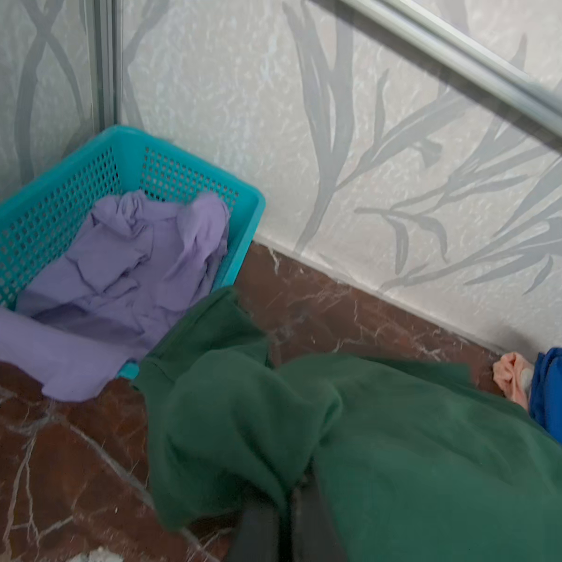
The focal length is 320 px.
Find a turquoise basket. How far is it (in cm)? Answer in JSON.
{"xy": [33, 228], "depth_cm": 38.4}
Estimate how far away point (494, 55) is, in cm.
39.7
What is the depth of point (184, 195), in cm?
55.6
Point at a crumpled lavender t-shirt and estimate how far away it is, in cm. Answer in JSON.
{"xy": [129, 282], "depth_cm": 44.7}
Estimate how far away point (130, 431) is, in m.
0.362
